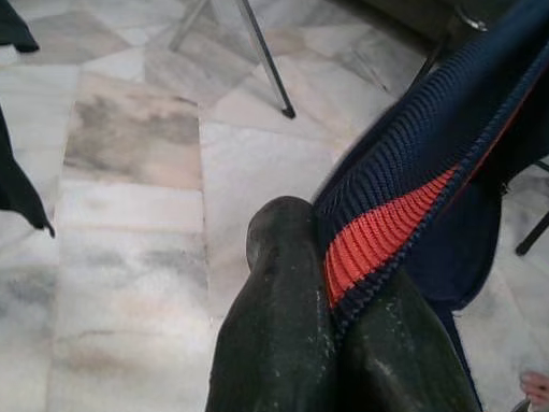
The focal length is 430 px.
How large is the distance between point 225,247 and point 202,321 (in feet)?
0.51

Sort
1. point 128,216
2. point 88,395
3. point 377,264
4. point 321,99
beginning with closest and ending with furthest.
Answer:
point 377,264 < point 88,395 < point 128,216 < point 321,99

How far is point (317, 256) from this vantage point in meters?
0.07

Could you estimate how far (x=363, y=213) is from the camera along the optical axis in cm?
6.9

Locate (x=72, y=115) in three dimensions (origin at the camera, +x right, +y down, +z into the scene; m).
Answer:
(-0.481, -0.215, 1.027)

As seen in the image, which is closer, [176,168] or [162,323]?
[162,323]

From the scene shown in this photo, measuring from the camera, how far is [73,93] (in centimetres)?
107.4

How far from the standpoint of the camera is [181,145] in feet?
3.32

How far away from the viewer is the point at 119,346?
0.74 metres

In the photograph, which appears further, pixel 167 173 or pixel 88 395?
pixel 167 173

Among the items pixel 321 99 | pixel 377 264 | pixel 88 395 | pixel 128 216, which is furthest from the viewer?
pixel 321 99

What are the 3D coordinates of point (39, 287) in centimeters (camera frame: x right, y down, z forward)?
(-42.5, 14.8, 77.8)

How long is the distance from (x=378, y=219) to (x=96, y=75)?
1206mm

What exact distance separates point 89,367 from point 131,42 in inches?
35.05

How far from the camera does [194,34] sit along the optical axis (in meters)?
1.27

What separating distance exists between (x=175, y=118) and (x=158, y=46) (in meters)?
0.29

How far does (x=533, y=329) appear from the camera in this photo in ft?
2.81

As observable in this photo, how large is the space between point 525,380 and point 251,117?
0.83 m

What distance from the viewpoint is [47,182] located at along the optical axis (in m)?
0.91

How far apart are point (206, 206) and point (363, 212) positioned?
0.87 m

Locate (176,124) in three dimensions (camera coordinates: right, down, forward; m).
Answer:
(-0.238, -0.199, 1.051)

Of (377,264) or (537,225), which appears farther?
(537,225)

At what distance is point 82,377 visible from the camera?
0.70 m
